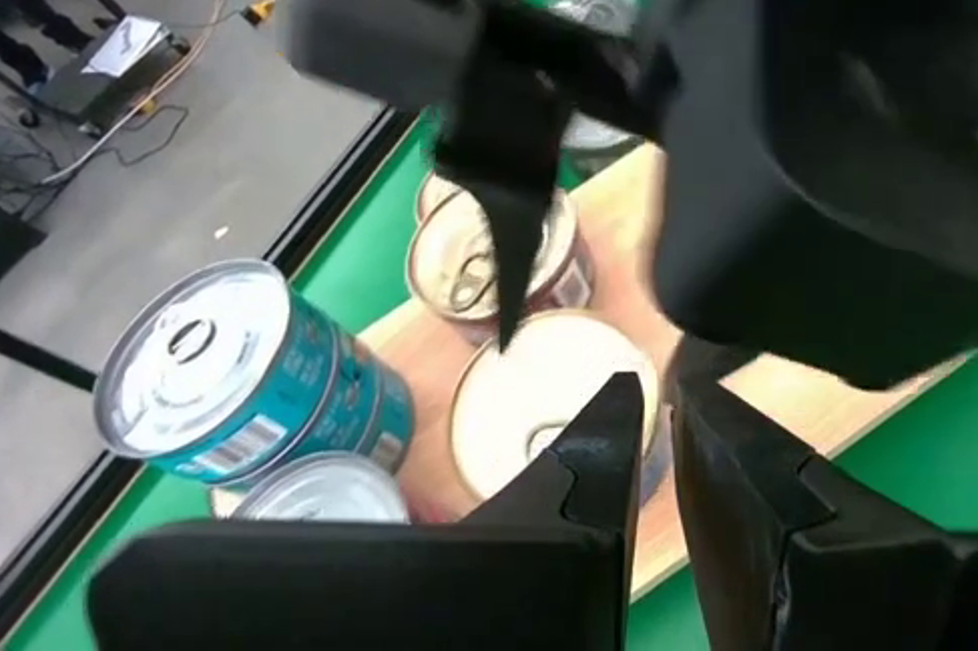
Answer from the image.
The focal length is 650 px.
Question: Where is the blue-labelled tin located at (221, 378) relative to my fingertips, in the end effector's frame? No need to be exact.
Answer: The gripper should go 14 cm to the left, 5 cm down and 11 cm forward.

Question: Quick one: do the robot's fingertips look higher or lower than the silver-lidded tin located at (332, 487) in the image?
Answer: In the image, the robot's fingertips appear higher than the silver-lidded tin located at (332, 487).

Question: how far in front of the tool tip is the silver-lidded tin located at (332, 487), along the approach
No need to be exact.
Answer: About 10 cm, forward only.

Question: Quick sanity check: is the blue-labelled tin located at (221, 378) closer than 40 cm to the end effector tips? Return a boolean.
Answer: true

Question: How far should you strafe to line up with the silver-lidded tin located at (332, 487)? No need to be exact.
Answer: I'd say 10 cm to the left.

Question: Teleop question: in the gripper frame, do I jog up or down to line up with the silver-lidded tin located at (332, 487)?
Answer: Move down.

